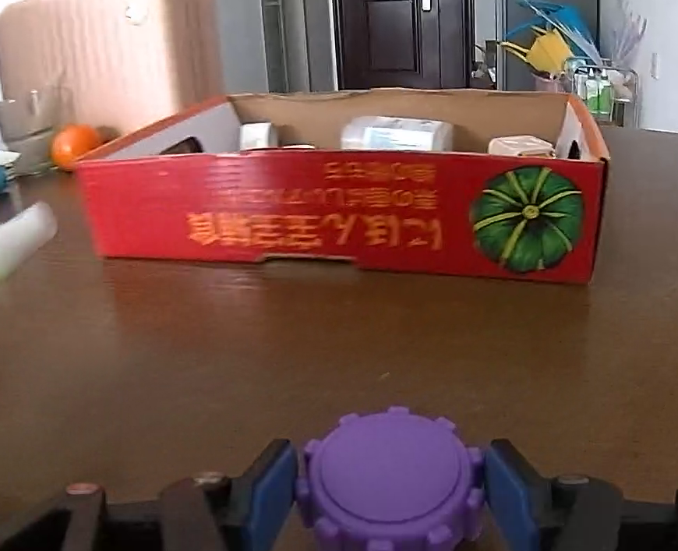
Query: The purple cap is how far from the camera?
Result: roughly 4.8 inches
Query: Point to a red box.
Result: [343, 220]
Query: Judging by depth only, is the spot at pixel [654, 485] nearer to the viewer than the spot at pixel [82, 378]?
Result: yes
